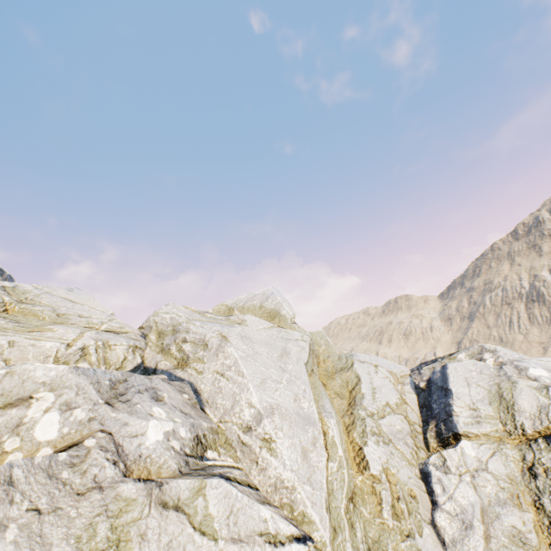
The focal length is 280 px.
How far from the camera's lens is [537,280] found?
61125mm

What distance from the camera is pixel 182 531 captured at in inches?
209

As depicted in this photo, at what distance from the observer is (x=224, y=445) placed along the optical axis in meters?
7.41

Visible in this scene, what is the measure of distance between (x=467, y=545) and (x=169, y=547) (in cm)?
695

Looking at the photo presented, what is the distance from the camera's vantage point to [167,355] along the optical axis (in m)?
10.4

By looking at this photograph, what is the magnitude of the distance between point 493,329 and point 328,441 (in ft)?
236

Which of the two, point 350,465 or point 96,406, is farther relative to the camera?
point 350,465

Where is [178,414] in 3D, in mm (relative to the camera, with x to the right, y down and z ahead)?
(-2660, 3819, 7566)

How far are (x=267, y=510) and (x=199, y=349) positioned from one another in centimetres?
539

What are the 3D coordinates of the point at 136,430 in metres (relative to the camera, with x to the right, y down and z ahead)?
(-3.27, 3.65, 6.48)

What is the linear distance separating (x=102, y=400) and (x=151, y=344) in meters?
4.23

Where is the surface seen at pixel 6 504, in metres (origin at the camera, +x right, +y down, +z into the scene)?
(-4.62, 3.94, 4.73)

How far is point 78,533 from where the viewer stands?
4922 millimetres

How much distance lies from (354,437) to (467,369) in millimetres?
5309

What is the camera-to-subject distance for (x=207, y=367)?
9359 millimetres

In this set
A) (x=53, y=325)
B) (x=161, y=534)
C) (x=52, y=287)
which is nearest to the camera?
(x=161, y=534)

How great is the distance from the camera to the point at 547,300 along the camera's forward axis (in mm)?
55844

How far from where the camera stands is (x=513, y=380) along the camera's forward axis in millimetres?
9586

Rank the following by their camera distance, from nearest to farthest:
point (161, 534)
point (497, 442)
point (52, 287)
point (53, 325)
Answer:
point (161, 534) < point (497, 442) < point (53, 325) < point (52, 287)

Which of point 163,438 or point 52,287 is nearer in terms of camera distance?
point 163,438

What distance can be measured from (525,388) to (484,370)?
4.42 ft

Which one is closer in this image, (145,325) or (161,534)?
(161,534)

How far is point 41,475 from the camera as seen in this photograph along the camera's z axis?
523 centimetres
